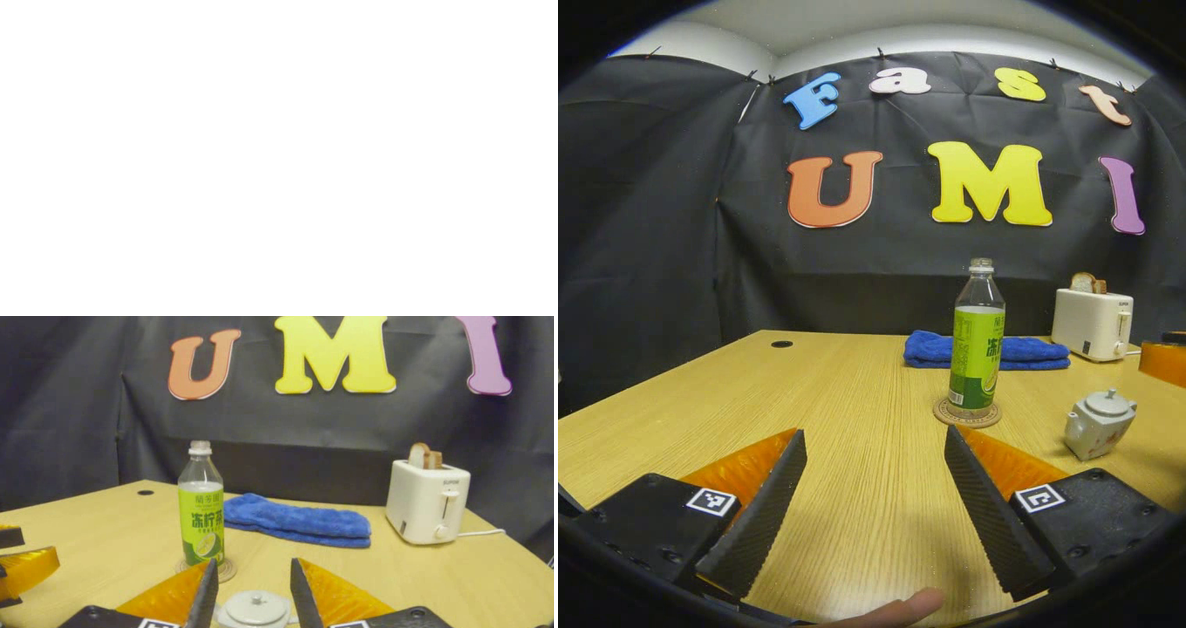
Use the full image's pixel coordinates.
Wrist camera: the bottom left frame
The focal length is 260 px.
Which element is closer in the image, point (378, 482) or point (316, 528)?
point (316, 528)

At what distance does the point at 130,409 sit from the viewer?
967 millimetres

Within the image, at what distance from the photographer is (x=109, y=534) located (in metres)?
0.43

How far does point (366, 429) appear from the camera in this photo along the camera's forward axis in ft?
2.16

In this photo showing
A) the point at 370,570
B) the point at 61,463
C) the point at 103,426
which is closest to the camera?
the point at 370,570

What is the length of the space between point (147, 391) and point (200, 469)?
85.5 cm

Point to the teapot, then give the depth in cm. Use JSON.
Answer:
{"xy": [256, 618], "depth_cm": 17.8}

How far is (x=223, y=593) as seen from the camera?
30.0cm

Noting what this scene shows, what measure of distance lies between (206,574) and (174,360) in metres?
1.06

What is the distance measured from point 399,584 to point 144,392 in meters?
1.14

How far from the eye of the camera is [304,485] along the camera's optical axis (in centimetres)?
75.1

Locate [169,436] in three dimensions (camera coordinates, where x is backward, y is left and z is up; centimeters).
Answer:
(-90.9, 42.4, 15.2)

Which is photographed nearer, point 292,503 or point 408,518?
point 408,518

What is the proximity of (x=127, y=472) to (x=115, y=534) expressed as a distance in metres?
0.69

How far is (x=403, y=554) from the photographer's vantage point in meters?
0.40

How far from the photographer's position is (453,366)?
1.671 feet

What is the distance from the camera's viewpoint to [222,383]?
32.15 inches

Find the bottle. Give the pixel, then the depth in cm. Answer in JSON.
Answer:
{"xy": [201, 508], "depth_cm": 30.0}

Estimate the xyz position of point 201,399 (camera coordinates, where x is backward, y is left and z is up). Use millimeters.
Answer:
(-850, 274, 300)
